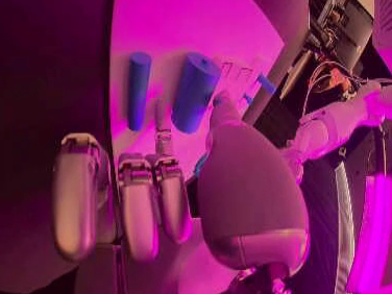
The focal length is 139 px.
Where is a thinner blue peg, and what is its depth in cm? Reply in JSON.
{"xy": [138, 91], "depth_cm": 8.9}
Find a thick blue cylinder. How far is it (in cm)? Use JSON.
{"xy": [195, 93], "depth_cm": 11.5}
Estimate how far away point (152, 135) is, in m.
0.16
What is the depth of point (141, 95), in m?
0.09
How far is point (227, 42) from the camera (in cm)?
14.4
